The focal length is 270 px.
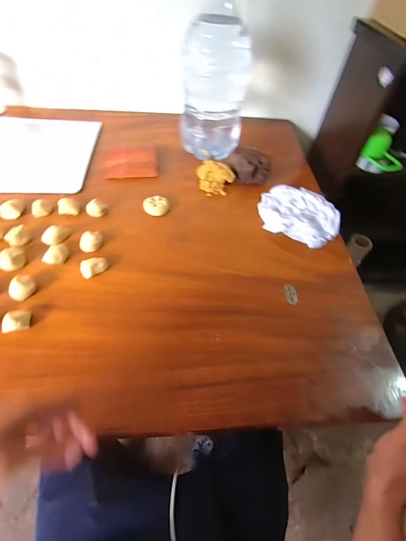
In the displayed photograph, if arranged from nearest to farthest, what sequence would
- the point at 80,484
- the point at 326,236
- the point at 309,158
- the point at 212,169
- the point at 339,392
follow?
the point at 339,392 → the point at 80,484 → the point at 326,236 → the point at 212,169 → the point at 309,158

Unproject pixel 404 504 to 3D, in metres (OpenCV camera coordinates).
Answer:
(0.224, 0.262, 0.301)

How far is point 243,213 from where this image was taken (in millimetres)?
644

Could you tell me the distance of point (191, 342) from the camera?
45.6 cm

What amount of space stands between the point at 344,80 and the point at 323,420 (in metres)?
0.952

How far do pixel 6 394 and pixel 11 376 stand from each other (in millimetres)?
24

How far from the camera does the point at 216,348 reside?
44.7cm

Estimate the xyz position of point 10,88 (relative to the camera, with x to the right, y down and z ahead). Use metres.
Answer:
(-0.584, -0.553, 0.818)

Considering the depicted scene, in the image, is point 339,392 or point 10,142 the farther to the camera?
point 10,142

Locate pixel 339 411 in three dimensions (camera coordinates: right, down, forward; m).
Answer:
(0.208, 0.215, 0.410)

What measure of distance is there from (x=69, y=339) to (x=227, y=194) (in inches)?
18.69

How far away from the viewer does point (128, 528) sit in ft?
1.460

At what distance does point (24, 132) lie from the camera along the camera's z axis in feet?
2.787

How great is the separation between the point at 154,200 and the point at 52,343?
14.27 inches

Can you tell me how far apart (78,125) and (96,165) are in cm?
29.7

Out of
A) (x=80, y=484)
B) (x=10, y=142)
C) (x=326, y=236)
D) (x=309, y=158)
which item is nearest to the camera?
(x=80, y=484)

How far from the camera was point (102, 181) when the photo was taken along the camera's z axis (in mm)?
673

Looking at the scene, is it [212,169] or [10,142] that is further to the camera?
[10,142]

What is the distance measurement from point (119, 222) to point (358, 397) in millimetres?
559

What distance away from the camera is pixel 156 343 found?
455 mm

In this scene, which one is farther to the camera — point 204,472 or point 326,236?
point 326,236

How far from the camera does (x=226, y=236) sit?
0.609 meters

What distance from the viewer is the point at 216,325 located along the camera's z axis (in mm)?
471
